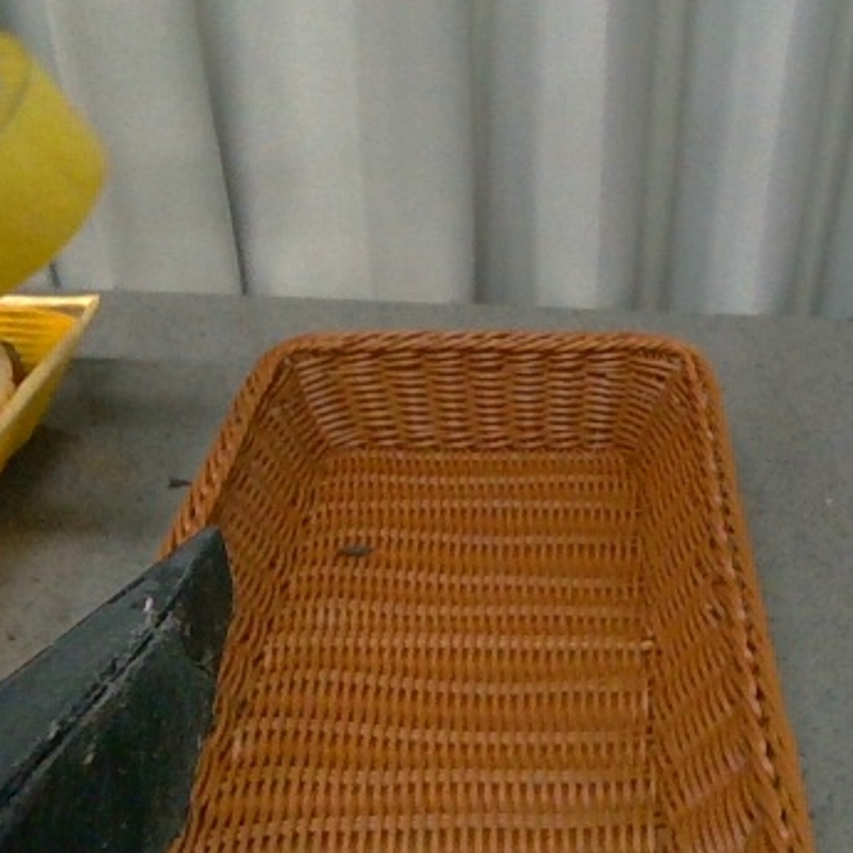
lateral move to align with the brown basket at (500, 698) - Left: 2.4 cm
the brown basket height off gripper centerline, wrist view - Down: 26.8 cm
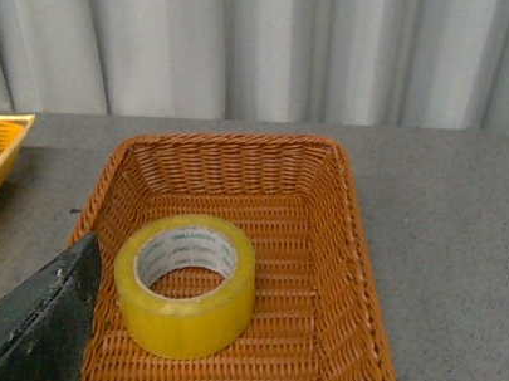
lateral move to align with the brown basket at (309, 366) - Right: 3.2 cm
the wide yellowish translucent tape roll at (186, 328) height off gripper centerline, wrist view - Down: 22.9 cm
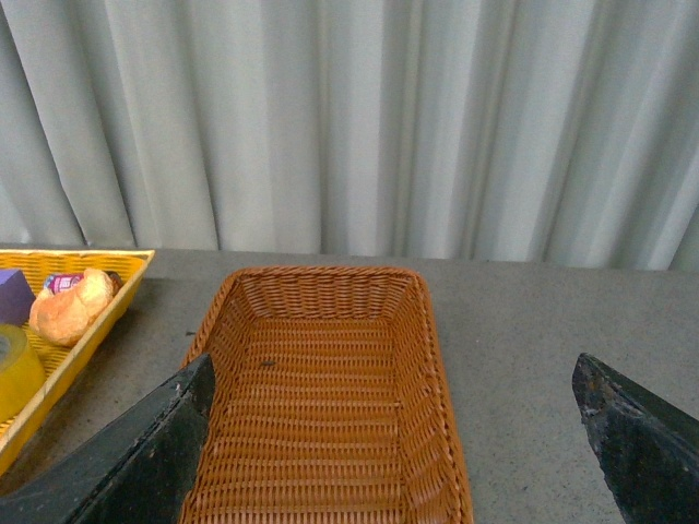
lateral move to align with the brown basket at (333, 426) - Left: 2.4 cm
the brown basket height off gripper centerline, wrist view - Down: 26.7 cm
